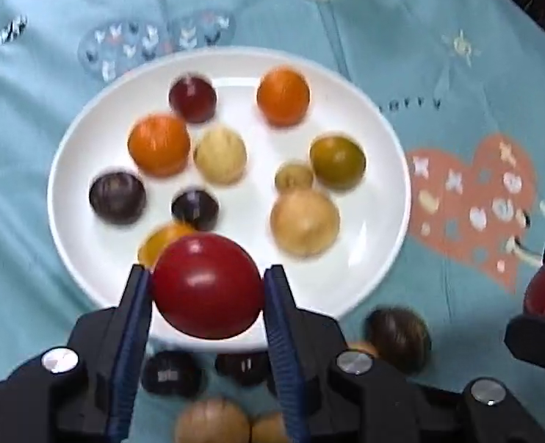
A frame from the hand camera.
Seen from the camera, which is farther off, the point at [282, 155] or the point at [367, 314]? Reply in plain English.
The point at [282, 155] sits farther back.

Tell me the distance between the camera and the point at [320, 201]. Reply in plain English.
Approximately 289 mm.

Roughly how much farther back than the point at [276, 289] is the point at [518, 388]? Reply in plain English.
Close to 154 mm.

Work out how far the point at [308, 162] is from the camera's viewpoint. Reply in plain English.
I'd estimate 346 mm.

